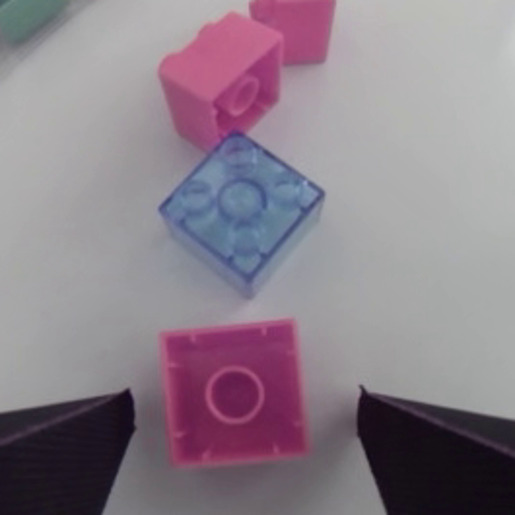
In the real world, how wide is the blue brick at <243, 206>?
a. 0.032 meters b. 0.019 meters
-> a
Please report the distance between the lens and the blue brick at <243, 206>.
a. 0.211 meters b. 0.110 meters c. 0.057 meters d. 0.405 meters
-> b
